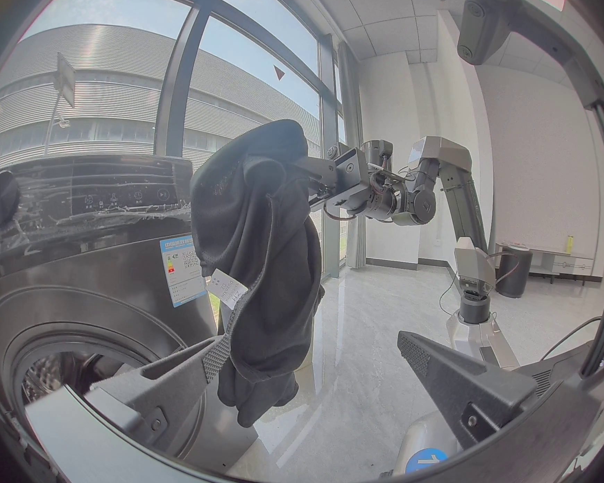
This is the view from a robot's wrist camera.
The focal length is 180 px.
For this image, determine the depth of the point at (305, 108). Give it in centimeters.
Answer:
140.3 cm
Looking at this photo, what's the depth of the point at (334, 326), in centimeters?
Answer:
108.5 cm
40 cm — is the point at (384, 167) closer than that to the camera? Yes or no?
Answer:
Yes
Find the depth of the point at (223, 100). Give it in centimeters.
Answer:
76.9 cm
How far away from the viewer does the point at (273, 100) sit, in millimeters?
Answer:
1079 mm
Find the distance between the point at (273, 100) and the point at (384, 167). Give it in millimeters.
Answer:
1250 mm
